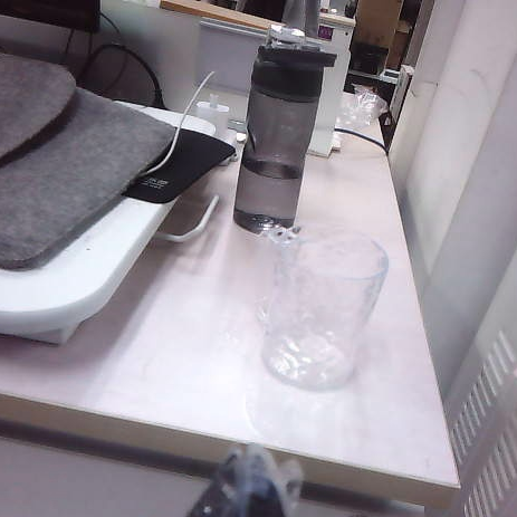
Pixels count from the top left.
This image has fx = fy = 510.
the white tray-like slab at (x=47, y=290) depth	0.320 meters
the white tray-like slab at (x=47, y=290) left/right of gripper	Left
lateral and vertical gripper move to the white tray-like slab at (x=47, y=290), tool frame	0.146 meters left and 0.088 meters down
